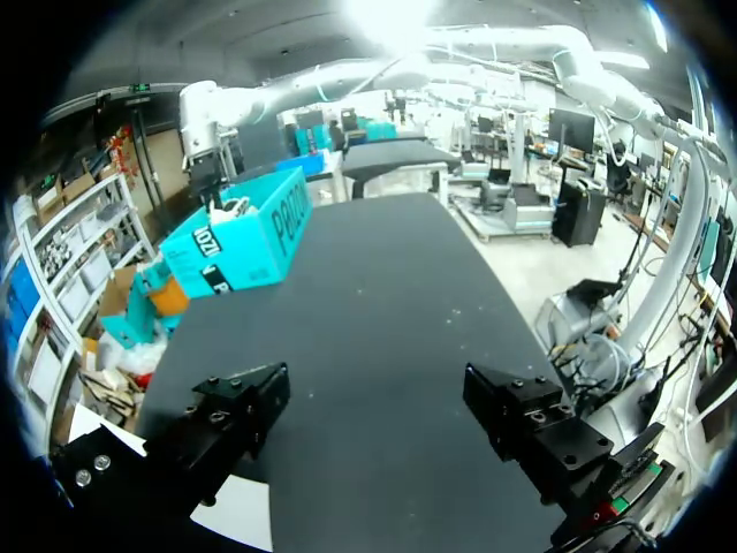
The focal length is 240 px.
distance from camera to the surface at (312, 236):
61.5 cm
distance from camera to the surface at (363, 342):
33.8 cm
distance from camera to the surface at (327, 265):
49.9 cm
